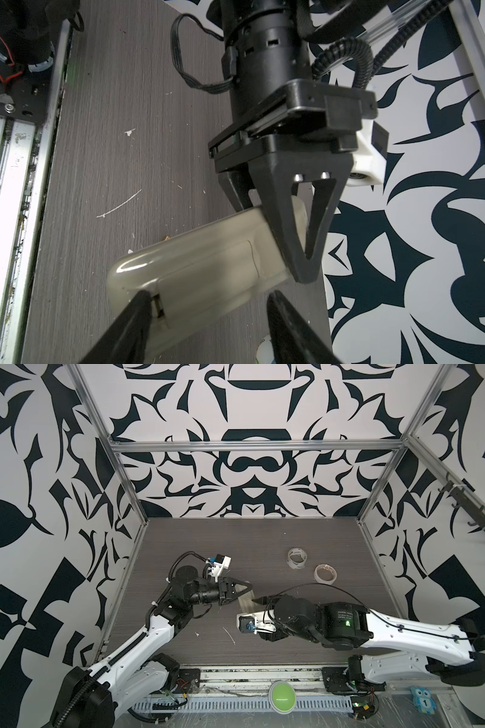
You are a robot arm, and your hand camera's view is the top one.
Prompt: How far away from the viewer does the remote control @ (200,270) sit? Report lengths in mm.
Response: 104 mm

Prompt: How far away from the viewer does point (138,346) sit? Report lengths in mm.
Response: 61 mm

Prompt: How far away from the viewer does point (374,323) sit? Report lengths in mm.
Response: 617 mm

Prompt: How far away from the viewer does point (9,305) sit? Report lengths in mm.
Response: 193 mm

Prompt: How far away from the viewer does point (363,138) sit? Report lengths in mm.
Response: 173 mm

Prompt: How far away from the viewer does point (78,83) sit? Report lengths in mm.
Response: 291 mm

